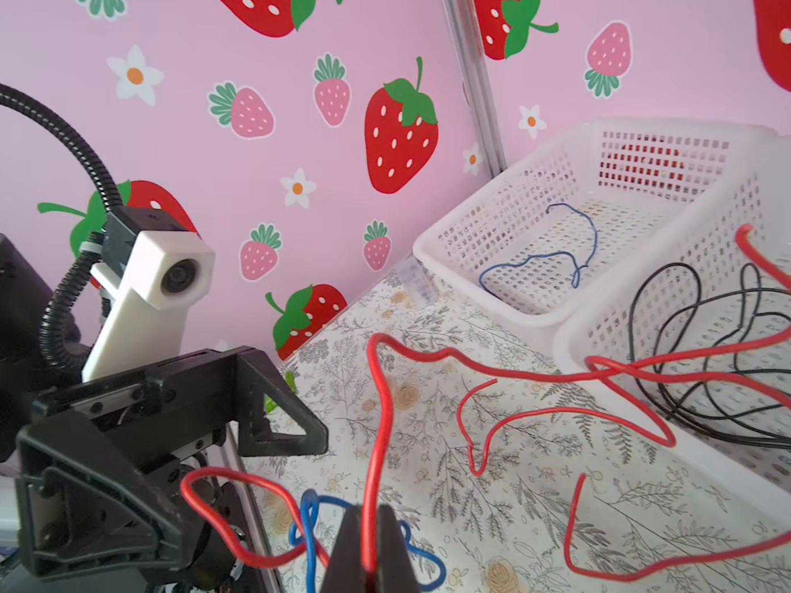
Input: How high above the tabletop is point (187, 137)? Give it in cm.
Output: 34.7 centimetres.
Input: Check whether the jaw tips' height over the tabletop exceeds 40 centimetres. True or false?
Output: False.
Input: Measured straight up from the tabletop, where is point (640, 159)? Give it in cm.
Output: 6.4 centimetres.
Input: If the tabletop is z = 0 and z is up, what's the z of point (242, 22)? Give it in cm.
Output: 42.4 centimetres.
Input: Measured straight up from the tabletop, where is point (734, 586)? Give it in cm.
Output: 0.0 centimetres.
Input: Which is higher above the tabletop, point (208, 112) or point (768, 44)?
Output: Point (208, 112).
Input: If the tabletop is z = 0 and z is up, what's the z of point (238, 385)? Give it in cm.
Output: 25.0 centimetres.
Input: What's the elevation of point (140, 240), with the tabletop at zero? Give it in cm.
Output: 35.2 centimetres.
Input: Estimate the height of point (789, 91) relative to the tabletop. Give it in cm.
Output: 11.2 centimetres.
